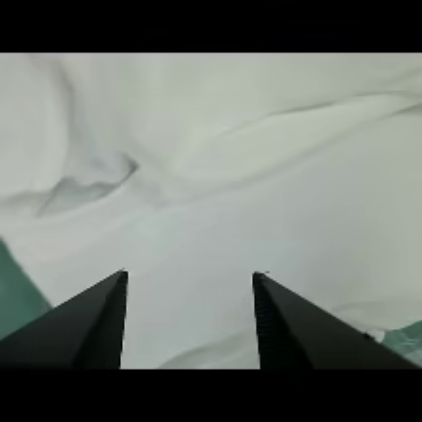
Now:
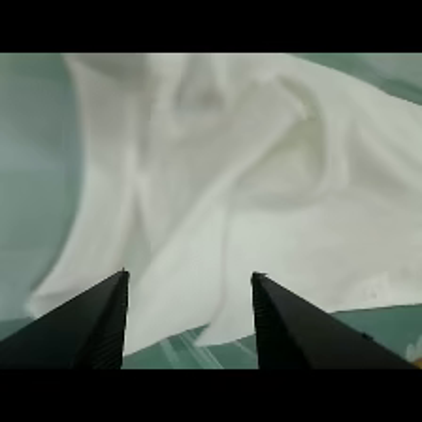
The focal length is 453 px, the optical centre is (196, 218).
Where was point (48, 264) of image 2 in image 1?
out of view
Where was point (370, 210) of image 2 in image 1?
out of view
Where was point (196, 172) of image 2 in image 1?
out of view
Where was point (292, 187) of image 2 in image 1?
out of view
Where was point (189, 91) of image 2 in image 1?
out of view
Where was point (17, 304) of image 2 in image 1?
out of view
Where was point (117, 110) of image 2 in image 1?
out of view
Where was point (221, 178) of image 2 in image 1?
out of view
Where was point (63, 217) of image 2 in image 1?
out of view
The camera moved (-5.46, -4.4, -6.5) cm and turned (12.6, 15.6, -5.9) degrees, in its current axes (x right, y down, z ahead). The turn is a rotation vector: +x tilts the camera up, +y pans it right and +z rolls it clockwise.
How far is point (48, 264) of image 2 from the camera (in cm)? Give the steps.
Same point in image 1: out of view, so can't triangulate
Depth ≈ 22.5 cm
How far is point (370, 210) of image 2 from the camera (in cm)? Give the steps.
Same point in image 1: out of view, so can't triangulate
Depth ≈ 35.1 cm
